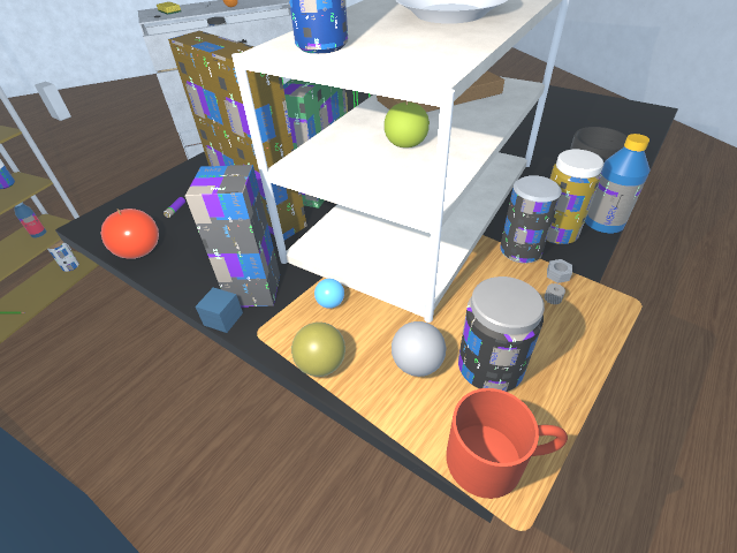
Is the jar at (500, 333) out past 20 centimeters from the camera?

yep

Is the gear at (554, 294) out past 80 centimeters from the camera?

nope

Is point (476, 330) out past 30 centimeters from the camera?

yep

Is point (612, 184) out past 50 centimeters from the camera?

yep

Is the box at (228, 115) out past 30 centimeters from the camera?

yep

